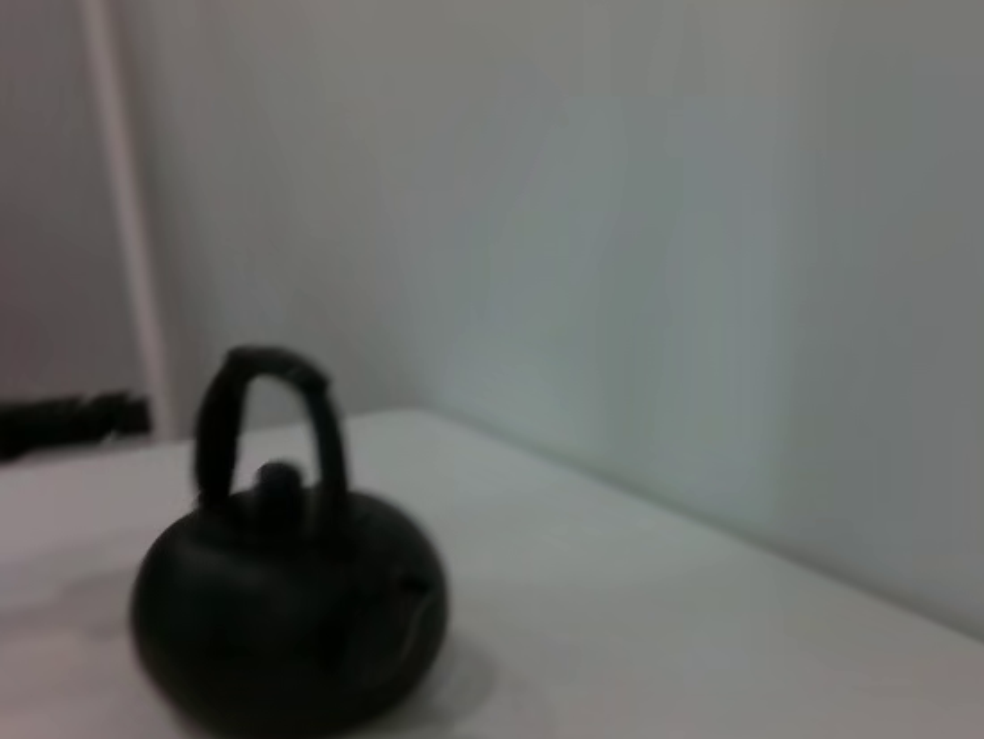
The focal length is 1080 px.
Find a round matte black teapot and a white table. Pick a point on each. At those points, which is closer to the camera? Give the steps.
Round matte black teapot: pixel (285, 628), depth: about 40.7 cm
White table: pixel (748, 700), depth: about 46.4 cm
Compare the depths: 40.7 < 46.4
Closer: round matte black teapot
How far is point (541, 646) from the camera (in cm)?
51.8
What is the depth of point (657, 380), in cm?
67.5
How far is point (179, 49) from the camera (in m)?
1.11
